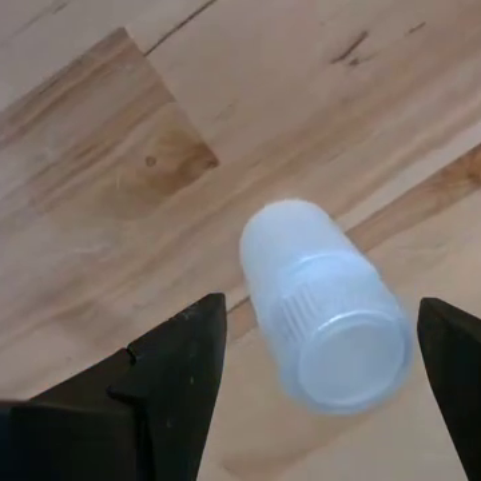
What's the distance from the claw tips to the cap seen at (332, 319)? about 20 mm
